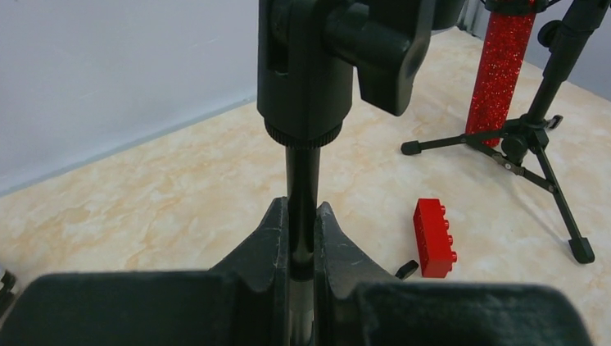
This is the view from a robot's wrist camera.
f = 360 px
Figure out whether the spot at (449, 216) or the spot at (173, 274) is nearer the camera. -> The spot at (173, 274)
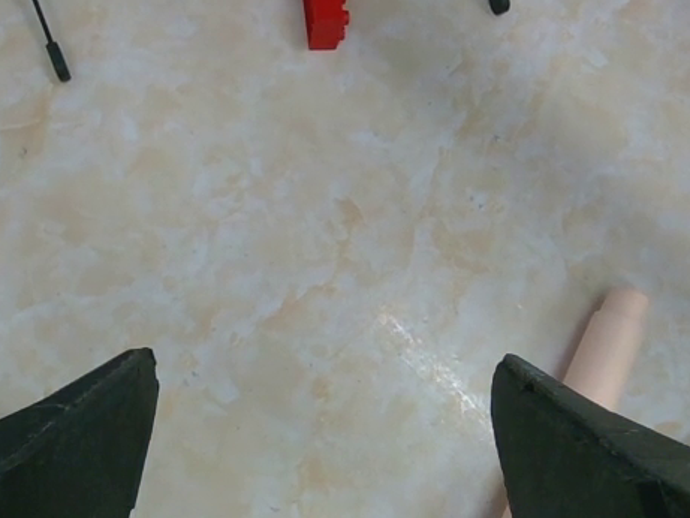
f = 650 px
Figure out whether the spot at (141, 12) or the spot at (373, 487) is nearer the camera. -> The spot at (373, 487)
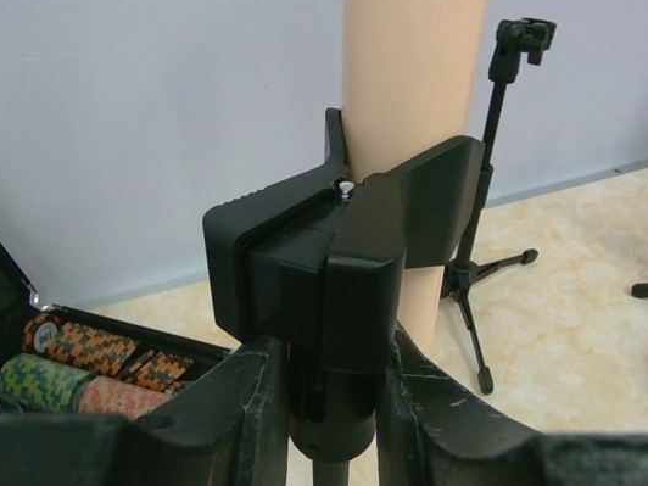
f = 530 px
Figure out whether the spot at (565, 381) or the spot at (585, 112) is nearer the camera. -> The spot at (565, 381)
